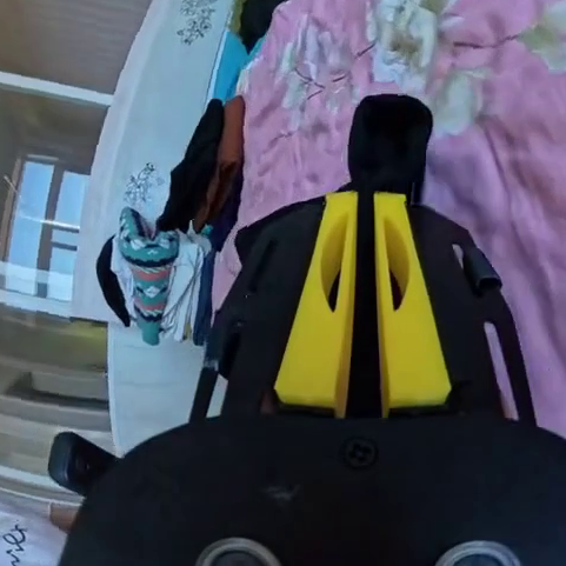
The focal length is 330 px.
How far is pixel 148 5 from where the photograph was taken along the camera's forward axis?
6.022 ft

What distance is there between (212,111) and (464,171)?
1035 mm

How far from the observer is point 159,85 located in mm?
1716

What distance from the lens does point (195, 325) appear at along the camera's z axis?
138.0 centimetres

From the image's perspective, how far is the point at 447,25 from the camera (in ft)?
0.763

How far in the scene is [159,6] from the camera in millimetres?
1673

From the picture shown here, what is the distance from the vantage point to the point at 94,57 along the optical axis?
1.772 metres

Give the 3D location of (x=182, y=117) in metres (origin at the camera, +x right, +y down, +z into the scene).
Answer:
(-0.641, -0.937, 1.774)

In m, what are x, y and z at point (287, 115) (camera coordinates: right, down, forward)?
(-0.001, -0.353, 0.645)

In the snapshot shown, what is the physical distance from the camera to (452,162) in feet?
0.809

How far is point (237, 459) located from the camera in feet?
0.181

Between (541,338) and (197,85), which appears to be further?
(197,85)

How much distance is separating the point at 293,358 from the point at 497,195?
0.721ft

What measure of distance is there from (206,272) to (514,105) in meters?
1.193

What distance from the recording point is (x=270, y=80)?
761 mm

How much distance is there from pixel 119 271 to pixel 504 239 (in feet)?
4.037

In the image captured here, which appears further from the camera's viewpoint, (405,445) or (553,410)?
(553,410)

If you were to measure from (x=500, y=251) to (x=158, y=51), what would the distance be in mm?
2268

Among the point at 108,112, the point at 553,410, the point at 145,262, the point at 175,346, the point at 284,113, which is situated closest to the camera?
the point at 553,410

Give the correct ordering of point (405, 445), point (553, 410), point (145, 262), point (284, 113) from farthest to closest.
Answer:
1. point (145, 262)
2. point (284, 113)
3. point (553, 410)
4. point (405, 445)

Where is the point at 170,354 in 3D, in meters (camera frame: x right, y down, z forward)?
(-0.707, 0.463, 2.057)

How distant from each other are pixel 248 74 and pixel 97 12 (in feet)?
6.221

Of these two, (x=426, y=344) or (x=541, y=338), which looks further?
(x=541, y=338)
